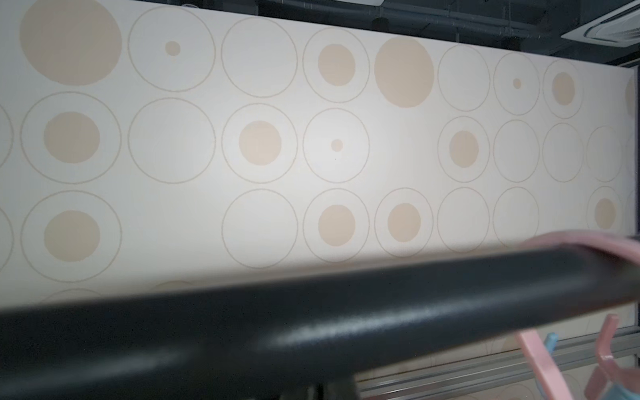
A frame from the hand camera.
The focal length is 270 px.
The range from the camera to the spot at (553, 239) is 8.7 cm.
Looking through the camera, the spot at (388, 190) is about 41.9 cm away.
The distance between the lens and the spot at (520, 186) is 48.0 cm.
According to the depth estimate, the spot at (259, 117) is 36.7 cm from the camera.
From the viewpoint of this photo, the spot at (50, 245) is 31.7 cm away.
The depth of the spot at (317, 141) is 38.7 cm.
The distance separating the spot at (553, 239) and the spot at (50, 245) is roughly 45.6 cm.
